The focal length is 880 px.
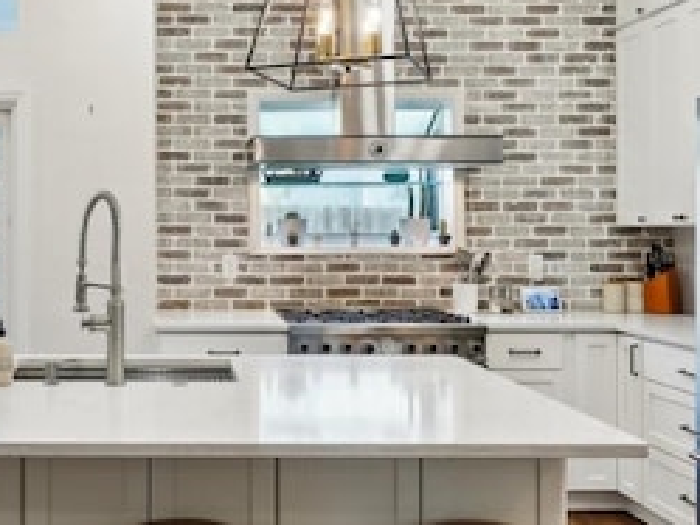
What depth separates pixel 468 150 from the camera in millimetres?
4617

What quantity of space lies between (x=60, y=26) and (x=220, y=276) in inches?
63.3

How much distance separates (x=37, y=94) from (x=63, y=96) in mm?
126

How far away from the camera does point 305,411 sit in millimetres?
2208

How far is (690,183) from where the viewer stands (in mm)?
4646

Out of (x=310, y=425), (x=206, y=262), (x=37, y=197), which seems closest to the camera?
(x=310, y=425)

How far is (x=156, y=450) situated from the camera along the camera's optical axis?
6.05ft

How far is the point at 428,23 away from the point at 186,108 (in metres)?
1.43

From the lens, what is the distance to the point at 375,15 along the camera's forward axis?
2.32m

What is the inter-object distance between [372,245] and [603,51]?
167cm

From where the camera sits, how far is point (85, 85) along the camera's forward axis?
4125mm

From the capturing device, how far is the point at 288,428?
202 centimetres

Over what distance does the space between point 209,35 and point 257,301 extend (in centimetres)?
150

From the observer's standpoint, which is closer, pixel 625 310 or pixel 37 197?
pixel 37 197

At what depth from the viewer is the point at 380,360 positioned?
3018mm

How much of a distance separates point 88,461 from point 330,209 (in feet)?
9.92

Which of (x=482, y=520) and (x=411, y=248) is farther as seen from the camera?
(x=411, y=248)

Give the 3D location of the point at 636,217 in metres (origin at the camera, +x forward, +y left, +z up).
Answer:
(5.09, -1.43, 0.25)

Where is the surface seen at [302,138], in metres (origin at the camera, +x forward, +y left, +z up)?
(4.41, 0.25, 0.61)

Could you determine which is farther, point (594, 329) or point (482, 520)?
point (594, 329)

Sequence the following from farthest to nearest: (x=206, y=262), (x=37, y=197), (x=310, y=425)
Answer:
(x=206, y=262) → (x=37, y=197) → (x=310, y=425)

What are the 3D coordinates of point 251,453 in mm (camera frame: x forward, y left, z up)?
(1877, 214, -400)

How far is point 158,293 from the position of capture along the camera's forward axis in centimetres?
472
